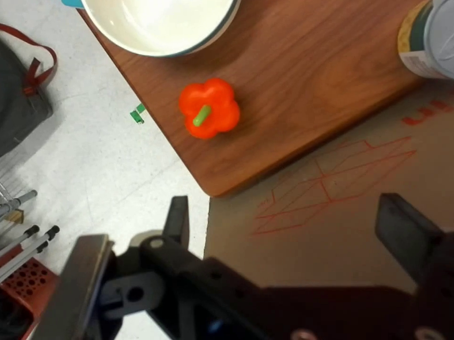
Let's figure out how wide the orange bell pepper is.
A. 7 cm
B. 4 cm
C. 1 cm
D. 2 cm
B
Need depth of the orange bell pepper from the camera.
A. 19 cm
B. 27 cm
B
